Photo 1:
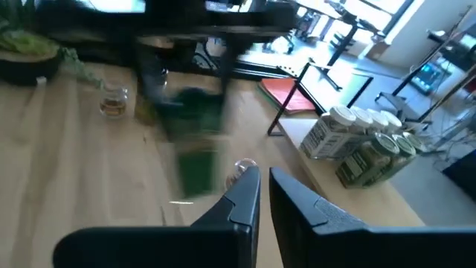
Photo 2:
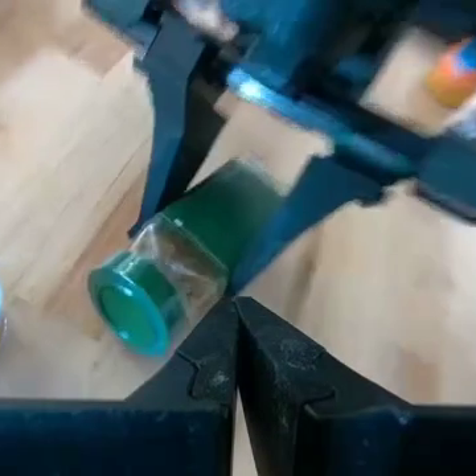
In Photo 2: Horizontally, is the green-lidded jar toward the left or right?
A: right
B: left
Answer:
B: left
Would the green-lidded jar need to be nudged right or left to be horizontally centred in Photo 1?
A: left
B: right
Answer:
A: left
